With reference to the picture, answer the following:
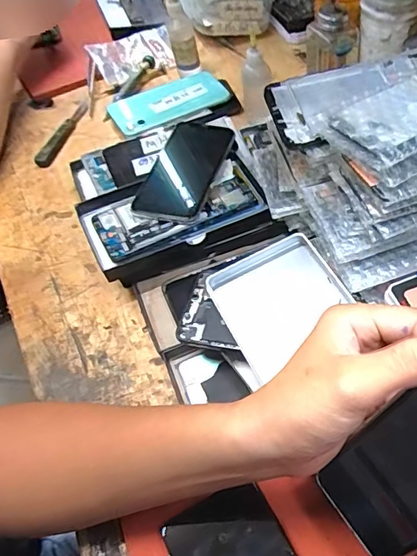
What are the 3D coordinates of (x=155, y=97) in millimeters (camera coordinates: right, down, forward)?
(-51, -222, 665)

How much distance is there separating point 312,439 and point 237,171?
36.3 centimetres

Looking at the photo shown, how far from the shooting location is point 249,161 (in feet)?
1.773

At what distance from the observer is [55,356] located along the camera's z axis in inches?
17.93

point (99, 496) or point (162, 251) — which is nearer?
point (99, 496)

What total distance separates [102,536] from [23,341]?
0.662 ft

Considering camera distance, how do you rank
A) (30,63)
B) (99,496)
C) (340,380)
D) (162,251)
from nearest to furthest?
(340,380) < (99,496) < (162,251) < (30,63)

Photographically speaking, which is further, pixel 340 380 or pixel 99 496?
pixel 99 496

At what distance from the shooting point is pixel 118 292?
0.489 m

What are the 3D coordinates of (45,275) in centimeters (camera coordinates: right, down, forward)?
(-15.1, 0.7, 52.1)

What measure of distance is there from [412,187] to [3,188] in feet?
1.556

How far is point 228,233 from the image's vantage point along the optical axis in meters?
0.474

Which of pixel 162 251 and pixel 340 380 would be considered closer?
pixel 340 380

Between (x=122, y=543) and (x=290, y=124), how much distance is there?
353 mm

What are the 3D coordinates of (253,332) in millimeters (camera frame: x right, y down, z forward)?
(50, 58, 446)

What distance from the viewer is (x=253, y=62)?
0.569 m

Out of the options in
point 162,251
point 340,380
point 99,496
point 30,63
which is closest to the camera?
point 340,380

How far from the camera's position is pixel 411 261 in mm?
359

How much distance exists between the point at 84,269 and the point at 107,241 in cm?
5.4

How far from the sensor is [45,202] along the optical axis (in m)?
0.590

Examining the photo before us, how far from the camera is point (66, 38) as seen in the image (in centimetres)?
79.2

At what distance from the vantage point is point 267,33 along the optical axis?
74.7cm

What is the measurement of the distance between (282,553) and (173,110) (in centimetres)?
54.1
